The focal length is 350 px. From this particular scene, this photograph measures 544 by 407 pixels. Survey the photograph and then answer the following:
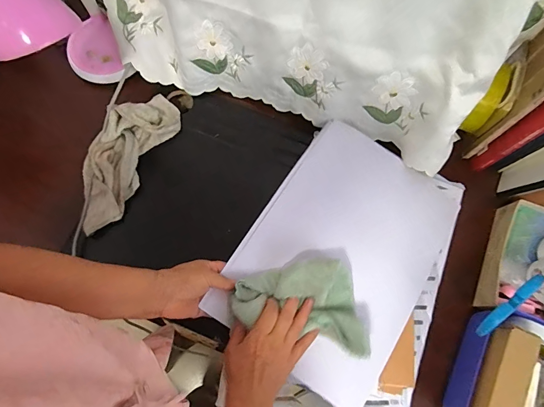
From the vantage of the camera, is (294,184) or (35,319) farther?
(294,184)

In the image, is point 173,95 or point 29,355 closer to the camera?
point 29,355

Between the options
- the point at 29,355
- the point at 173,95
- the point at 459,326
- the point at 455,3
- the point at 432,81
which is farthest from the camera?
the point at 173,95

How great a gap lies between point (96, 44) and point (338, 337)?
641 millimetres

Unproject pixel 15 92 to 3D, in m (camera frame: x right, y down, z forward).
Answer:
(-0.478, -0.208, 0.657)

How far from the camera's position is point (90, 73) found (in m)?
0.631

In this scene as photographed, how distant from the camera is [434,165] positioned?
0.553 m

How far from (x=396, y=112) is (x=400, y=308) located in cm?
30.5

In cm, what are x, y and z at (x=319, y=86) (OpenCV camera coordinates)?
(7.6, -18.9, 57.0)

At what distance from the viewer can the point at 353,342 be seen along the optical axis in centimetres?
45.9

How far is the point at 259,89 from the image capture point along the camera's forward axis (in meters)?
0.620

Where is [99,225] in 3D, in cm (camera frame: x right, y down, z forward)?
(-27.7, 3.6, 56.4)

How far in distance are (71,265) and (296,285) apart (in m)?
0.276

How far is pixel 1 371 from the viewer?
20.3 cm

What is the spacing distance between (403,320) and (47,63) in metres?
0.767

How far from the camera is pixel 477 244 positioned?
60.3 centimetres

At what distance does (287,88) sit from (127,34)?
284 mm

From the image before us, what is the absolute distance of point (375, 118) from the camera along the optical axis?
22.90 inches

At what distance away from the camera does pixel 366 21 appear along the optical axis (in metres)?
0.488

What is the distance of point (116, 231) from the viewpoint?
579 mm

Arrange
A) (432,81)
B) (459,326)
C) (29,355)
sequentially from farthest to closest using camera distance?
(459,326) > (432,81) > (29,355)

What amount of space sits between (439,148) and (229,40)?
371mm
